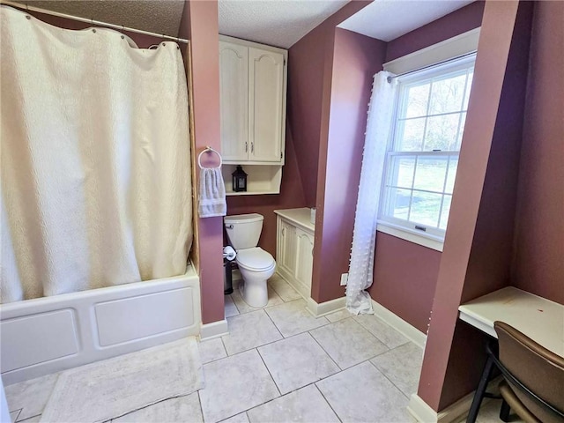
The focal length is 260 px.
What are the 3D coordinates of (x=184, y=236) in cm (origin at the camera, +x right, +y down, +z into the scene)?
(-72, 19, 188)

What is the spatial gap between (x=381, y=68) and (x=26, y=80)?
2.30 metres

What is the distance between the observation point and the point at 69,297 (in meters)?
1.56

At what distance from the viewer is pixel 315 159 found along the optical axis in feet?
8.15

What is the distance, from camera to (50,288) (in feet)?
5.20

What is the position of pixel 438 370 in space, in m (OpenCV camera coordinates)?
(0.79, 0.80, 1.29)

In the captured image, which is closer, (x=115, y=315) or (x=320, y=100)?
(x=115, y=315)

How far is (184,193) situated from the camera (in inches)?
71.5

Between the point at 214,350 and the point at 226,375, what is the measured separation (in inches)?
10.1

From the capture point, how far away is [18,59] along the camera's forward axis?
1.37 m

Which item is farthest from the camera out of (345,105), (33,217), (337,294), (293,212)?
(293,212)

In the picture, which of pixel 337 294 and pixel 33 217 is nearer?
pixel 33 217

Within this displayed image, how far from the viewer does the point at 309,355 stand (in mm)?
1784

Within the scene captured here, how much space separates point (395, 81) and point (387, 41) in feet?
1.26

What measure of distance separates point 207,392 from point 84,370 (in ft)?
2.70

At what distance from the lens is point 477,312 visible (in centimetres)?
113

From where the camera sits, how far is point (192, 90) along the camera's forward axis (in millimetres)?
1632

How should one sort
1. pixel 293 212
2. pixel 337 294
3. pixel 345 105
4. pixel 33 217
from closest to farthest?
1. pixel 33 217
2. pixel 345 105
3. pixel 337 294
4. pixel 293 212

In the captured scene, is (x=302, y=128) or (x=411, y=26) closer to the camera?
(x=411, y=26)

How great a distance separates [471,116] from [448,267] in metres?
0.69

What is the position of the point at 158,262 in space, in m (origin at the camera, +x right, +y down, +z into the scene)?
(-0.90, 0.37, 1.85)

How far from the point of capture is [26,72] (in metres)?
1.39

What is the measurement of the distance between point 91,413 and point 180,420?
48 cm
